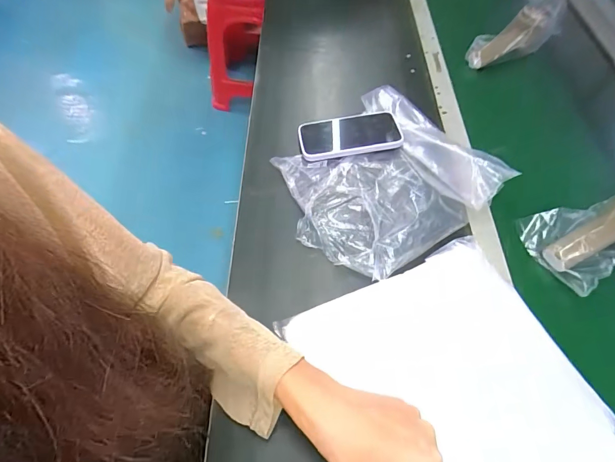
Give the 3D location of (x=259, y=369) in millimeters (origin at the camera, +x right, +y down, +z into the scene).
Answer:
(-39, 111, 306)

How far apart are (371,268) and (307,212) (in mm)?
114

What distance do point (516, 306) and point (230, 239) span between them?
3.591ft

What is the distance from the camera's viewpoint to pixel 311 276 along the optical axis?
0.461 m

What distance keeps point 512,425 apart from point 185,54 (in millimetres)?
1928

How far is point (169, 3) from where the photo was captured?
5.650 feet

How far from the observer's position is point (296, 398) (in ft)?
0.947

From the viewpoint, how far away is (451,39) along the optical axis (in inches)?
44.08

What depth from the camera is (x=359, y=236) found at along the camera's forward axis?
48.8cm

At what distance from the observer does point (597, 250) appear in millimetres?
445

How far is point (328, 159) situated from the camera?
1.819 ft

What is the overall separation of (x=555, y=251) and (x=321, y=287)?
277 millimetres

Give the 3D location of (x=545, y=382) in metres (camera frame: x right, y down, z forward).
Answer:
(0.238, 0.151, 0.381)

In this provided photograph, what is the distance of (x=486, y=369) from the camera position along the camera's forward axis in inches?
16.00

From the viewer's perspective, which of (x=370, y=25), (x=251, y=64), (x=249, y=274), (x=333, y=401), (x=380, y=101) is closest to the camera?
(x=333, y=401)

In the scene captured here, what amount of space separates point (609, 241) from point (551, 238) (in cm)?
5.8

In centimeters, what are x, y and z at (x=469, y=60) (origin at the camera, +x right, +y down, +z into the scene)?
(28.0, -29.4, 65.8)

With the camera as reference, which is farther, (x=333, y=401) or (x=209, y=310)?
(x=209, y=310)

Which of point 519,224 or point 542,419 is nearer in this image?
point 542,419

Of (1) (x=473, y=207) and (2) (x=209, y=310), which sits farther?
(1) (x=473, y=207)

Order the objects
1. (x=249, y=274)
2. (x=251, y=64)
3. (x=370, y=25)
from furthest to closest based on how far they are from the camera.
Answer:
1. (x=251, y=64)
2. (x=370, y=25)
3. (x=249, y=274)

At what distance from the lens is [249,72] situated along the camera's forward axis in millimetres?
1947

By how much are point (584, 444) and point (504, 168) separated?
0.300 meters
